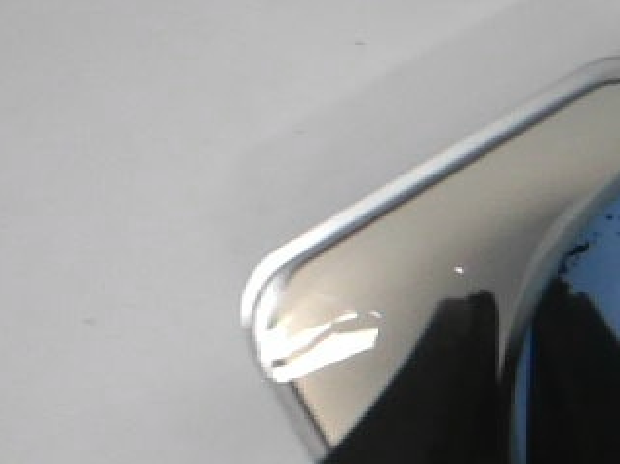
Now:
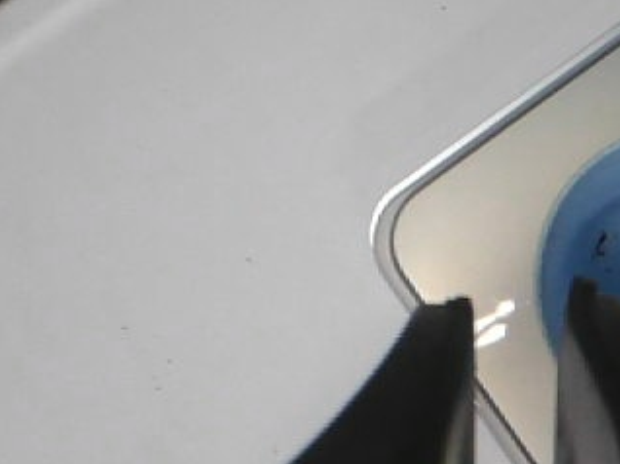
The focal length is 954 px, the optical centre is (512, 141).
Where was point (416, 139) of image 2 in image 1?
[309, 190]
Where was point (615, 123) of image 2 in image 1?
[548, 198]
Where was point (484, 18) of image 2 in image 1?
[401, 58]
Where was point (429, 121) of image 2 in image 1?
[327, 171]
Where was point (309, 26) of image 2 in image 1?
[191, 45]
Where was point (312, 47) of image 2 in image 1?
[194, 71]
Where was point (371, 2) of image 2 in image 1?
[270, 26]
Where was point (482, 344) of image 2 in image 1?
hidden
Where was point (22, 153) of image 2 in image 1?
out of view
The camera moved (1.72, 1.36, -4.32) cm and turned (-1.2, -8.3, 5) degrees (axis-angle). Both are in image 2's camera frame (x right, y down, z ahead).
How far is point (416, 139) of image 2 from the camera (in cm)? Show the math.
Match in image 1: (309, 190)
Lens distortion: small
Corrected for the turn = (309, 190) rotated by (1.2, 8.3, -5) degrees = (454, 180)
Shift in y = 180 - 139 = 41 px
Pixels from centre = 180 - 141 = 39 px
Depth = (focal length * move down - pixels from centre * move ahead) / shift = (954 * 1.36 - 39 * (-4.32)) / 41 = (1297.44 - (-168.48)) / 41 = 1465.92 / 41 = 35.8 cm
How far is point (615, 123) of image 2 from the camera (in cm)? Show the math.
Match in image 1: (548, 198)
Lens distortion: small
Corrected for the turn = (548, 198) rotated by (1.2, 8.3, -5) degrees = (692, 169)
Shift in x = 692 - 615 = 77 px
Pixels from centre = 692 - 512 = 180 px
Depth = (focal length * move right - pixels from centre * move ahead) / shift = (954 * 1.72 - 180 * (-4.32)) / 77 = (1640.88 - (-777.6)) / 77 = 2418.48 / 77 = 31.4 cm
